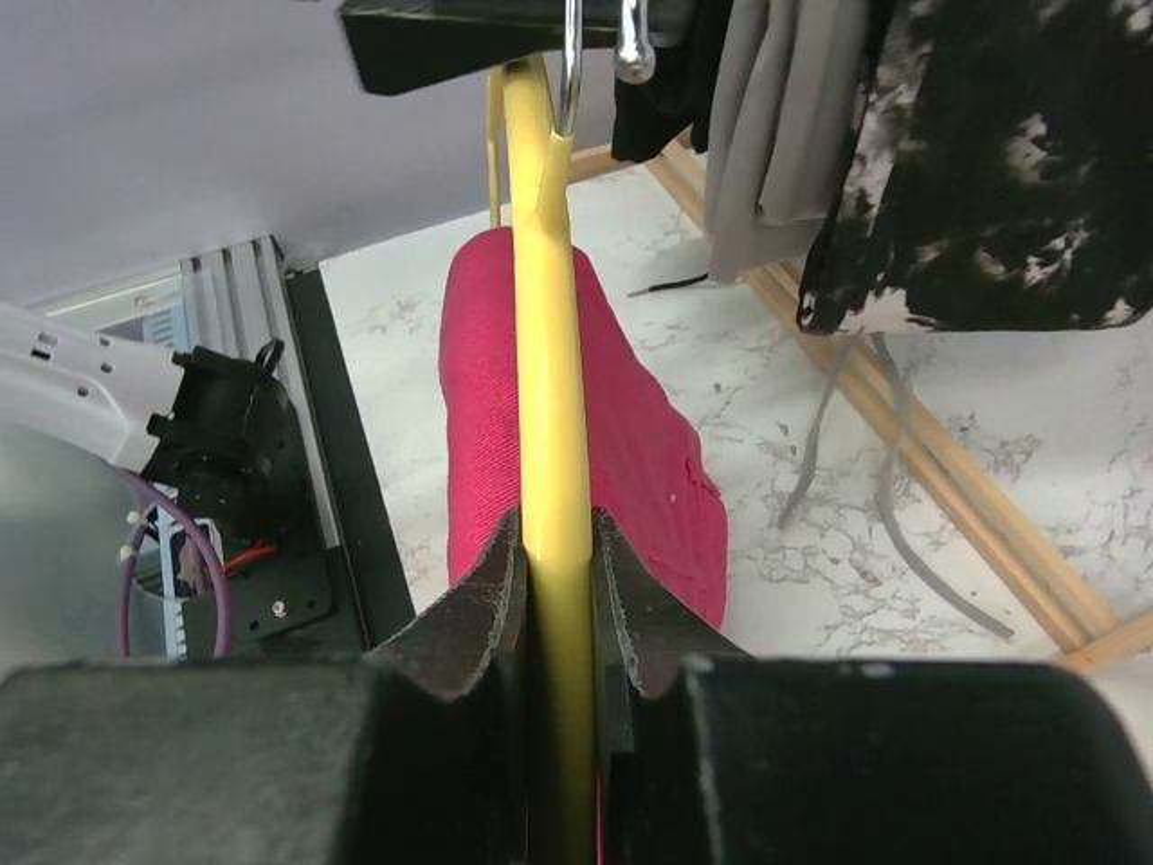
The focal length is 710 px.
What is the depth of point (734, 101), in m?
0.37
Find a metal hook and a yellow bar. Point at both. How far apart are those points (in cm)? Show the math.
Metal hook: at (570, 91), depth ≈ 14.2 cm
Yellow bar: at (553, 440), depth ≈ 12.0 cm
Offset across the image ≈ 7.0 cm
Depth offset = 14.2 - 12.0 = 2.2 cm
Straight-line distance = √(offset across the image² + depth offset²) = √(7.0² + 2.2²) = 7.3 cm
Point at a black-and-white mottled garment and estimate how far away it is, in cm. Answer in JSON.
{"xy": [995, 211], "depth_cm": 34.6}
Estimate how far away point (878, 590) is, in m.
0.48
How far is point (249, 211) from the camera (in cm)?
68.2
